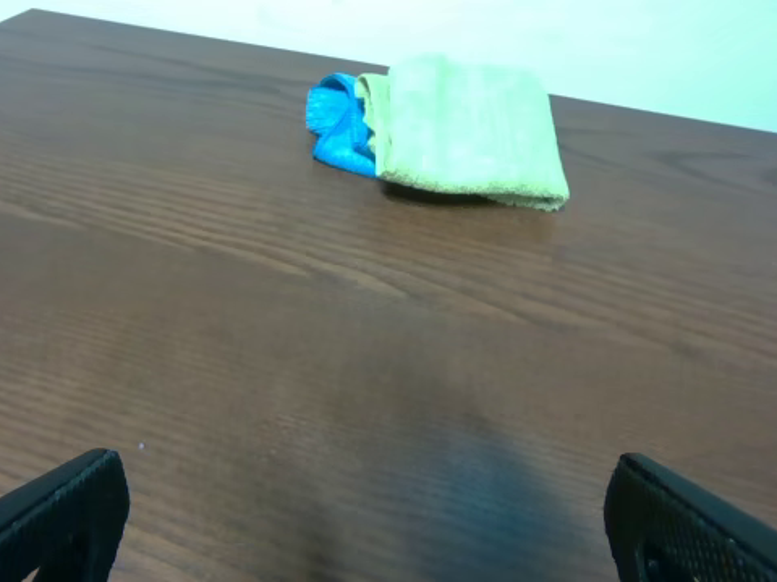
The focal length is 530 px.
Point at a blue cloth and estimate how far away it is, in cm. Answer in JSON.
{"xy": [337, 126], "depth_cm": 42.6}
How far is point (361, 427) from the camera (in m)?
0.26
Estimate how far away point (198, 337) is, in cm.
29.4
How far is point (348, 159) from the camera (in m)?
0.42
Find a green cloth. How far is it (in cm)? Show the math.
Location: (457, 115)
Edges: (365, 111), (555, 143)
Apparent size = √((555 - 365)² + (143 - 111)²) = 193 px
True size ≈ 14.5 cm
Distance = focal length · true size / apparent size = 530 · 14.5 / 193 = 39.8 cm
